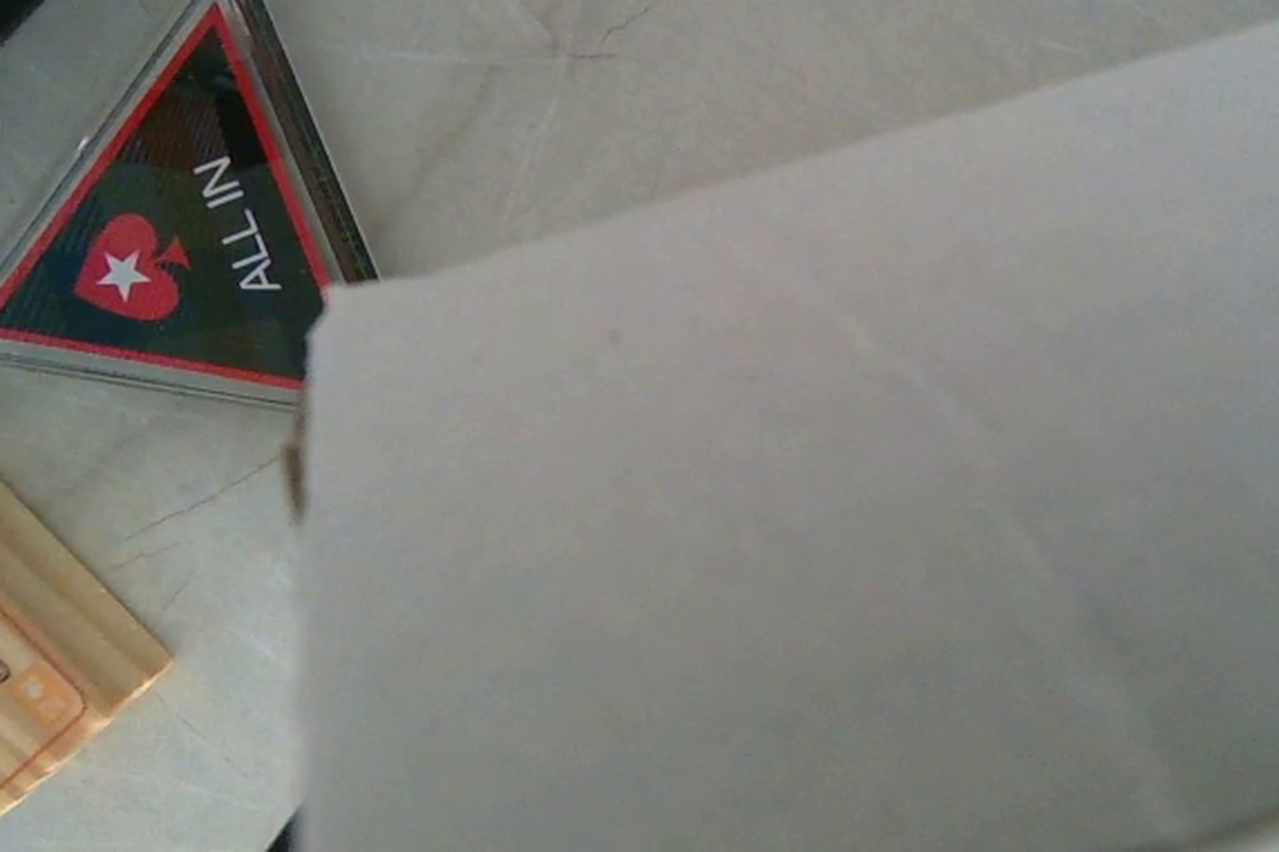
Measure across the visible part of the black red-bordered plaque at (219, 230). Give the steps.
Actual size: about 3.9 cm
Edge pixels: (90, 141), (324, 302)
Size in pixels = sqrt((324 - 90)^2 + (302 - 141)^2) = 284 px
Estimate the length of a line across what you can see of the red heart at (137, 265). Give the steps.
Actual size: about 1.3 cm
Edge pixels: (119, 313), (153, 226)
Size in pixels = sqrt((153 - 119)^2 + (313 - 226)^2) = 93 px
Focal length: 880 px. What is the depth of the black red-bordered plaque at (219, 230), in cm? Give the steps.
Distance from the camera = focal length * actual size / size in pixels = 880 * 3.9 / 284 = 12.1 cm
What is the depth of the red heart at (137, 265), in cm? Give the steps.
Distance from the camera = focal length * actual size / size in pixels = 880 * 1.3 / 93 = 12.3 cm
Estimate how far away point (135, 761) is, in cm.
13.7
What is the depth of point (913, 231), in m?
0.109
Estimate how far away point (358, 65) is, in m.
0.125
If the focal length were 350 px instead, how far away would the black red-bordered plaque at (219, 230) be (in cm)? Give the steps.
Distance from the camera = focal length * actual size / size in pixels = 350 * 3.9 / 284 = 4.8 cm
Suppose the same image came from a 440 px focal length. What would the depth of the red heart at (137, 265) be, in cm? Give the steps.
Distance from the camera = focal length * actual size / size in pixels = 440 * 1.3 / 93 = 6.2 cm
